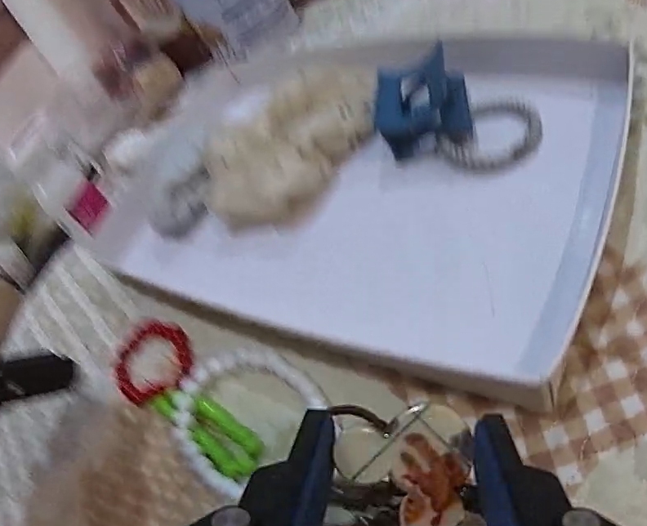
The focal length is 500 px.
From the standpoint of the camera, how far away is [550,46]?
25.4cm

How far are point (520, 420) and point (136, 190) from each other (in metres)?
0.329

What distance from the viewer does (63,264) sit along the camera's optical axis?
425mm

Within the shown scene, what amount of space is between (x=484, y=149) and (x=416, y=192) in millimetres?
45

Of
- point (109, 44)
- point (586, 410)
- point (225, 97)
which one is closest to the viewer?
point (586, 410)

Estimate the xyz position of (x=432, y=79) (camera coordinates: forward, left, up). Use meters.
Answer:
(0.266, -0.059, 0.105)

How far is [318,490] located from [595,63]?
0.272 meters

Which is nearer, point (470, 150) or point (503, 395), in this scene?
point (503, 395)

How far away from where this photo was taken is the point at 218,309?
25.1 centimetres

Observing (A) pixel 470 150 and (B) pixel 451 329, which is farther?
(A) pixel 470 150

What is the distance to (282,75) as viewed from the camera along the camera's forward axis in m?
0.401

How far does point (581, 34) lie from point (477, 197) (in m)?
0.165

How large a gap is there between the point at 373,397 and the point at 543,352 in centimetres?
7.6

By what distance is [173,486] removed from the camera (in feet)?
0.775

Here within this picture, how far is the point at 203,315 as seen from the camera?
0.295 meters

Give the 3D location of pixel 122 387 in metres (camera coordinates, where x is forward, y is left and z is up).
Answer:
(0.289, 0.128, -0.075)

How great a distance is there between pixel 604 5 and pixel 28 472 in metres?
0.553

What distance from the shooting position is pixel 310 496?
0.086 meters

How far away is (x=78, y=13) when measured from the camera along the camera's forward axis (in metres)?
0.489

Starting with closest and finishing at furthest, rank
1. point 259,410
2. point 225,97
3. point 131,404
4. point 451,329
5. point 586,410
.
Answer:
point 586,410, point 451,329, point 259,410, point 131,404, point 225,97

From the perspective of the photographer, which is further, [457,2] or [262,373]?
[457,2]

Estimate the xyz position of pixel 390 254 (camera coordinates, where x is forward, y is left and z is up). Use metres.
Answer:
(0.250, -0.033, 0.004)

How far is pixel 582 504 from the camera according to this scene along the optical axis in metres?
0.146
